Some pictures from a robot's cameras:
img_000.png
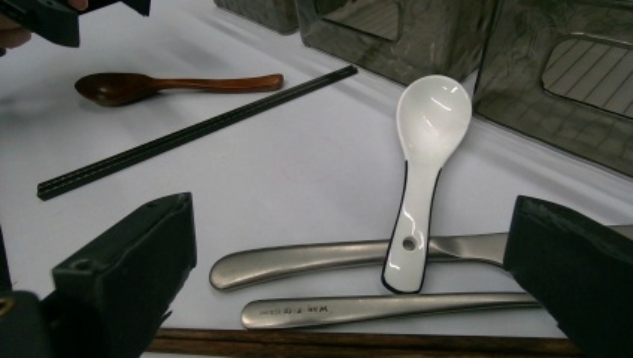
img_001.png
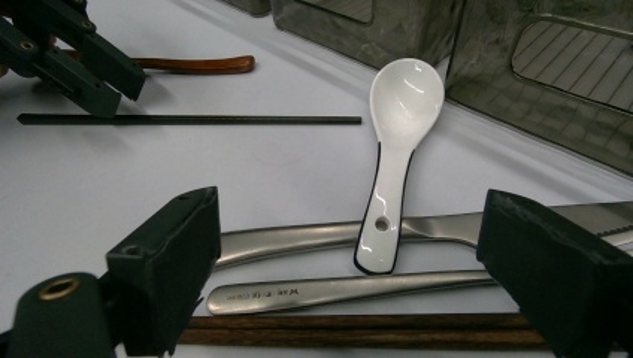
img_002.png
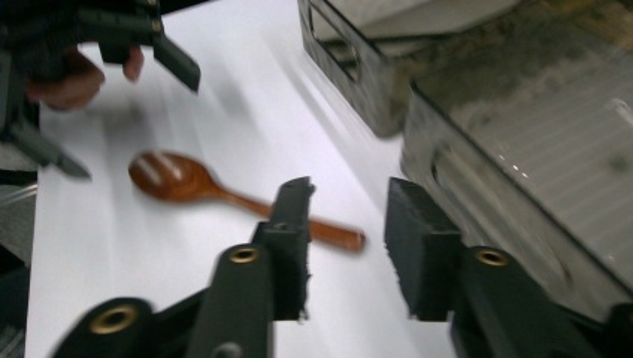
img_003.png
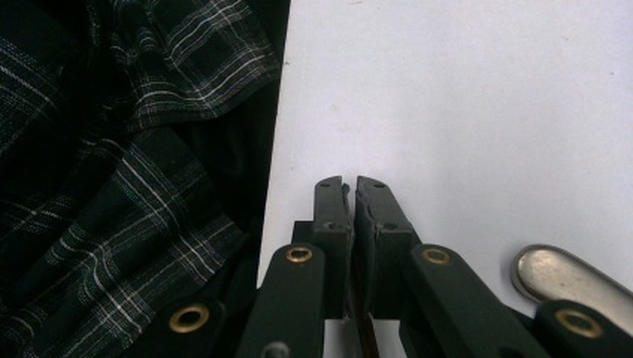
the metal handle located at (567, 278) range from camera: 3.8 inches
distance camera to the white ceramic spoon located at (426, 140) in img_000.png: 7.2 inches
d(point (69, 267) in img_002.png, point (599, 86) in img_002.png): 16.6 inches
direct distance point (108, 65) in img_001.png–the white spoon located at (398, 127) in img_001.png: 7.3 inches
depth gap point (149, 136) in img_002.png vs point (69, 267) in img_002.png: 2.6 inches
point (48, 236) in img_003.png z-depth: 6.9 inches
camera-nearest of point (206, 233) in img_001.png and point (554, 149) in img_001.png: Point (206, 233) in img_001.png
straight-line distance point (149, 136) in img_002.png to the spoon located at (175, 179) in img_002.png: 3.1 inches
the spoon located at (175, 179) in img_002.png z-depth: 9.2 inches
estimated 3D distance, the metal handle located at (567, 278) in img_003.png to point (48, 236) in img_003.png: 9.2 inches
